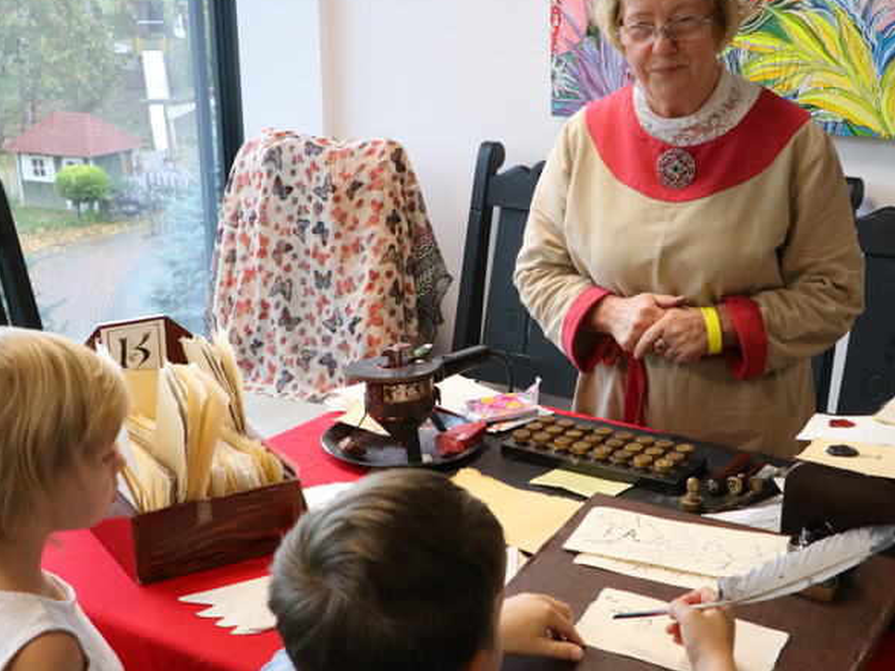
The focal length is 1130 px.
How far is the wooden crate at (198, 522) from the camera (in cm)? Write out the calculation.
Endpoints: (106, 550), (302, 489)
Real span ~ 27.7 cm
Apparent span = sqrt((302 - 106)**2 + (550 - 489)**2) = 205 px
Depth = focal length * real span / apparent span = 1130 * 27.7 / 205 = 152.7 cm
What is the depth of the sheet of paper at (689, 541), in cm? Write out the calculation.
Endpoints: (577, 527), (772, 559)
Real span ~ 25.6 cm
Apparent span = sqrt((772 - 577)**2 + (559 - 527)**2) = 198 px
Depth = focal length * real span / apparent span = 1130 * 25.6 / 198 = 146.1 cm
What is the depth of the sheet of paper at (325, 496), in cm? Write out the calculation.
Endpoints: (303, 495), (354, 483)
Real span ~ 8.0 cm
Apparent span = sqrt((354 - 303)**2 + (495 - 483)**2) = 52 px
Depth = focal length * real span / apparent span = 1130 * 8.0 / 52 = 173.8 cm
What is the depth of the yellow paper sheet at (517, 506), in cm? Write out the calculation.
Endpoints: (451, 479), (572, 517)
Real span ~ 18.3 cm
Apparent span = sqrt((572 - 451)**2 + (517 - 479)**2) = 127 px
Depth = focal length * real span / apparent span = 1130 * 18.3 / 127 = 162.8 cm
